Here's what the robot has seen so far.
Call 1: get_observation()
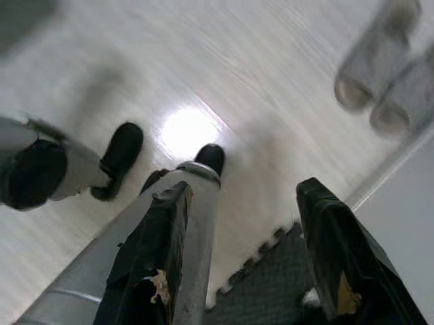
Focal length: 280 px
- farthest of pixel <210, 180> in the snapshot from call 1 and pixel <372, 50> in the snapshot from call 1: pixel <372, 50> in the snapshot from call 1
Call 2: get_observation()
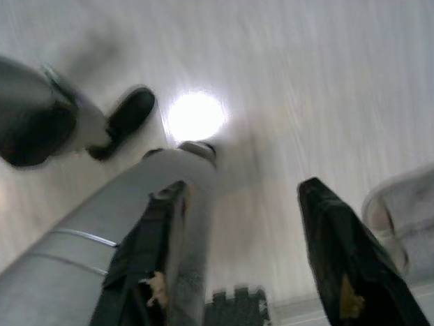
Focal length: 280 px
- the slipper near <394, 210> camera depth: 61 centimetres
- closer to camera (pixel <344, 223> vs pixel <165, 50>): pixel <344, 223>
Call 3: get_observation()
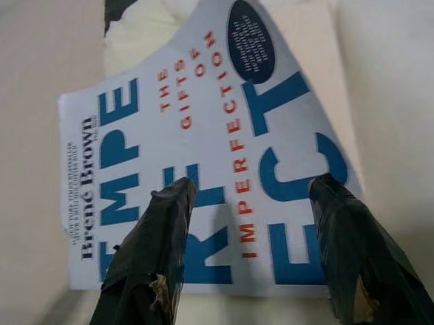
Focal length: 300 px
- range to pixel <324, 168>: 11 centimetres
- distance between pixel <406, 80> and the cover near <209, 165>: 9 centimetres
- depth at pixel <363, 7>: 14 centimetres
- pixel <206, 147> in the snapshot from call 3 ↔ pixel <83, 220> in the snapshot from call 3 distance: 10 centimetres
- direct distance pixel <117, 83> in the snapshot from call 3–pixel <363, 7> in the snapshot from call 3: 15 centimetres
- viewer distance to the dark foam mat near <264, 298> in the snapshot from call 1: 62 centimetres
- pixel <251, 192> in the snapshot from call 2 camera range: 63 centimetres
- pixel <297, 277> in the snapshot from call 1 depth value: 61 centimetres
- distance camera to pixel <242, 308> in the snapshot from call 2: 63 centimetres
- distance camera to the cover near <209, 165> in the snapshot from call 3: 15 centimetres
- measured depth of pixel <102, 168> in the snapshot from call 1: 53 centimetres
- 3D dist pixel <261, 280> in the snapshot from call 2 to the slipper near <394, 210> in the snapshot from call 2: 33 centimetres
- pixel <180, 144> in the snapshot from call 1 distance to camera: 64 centimetres
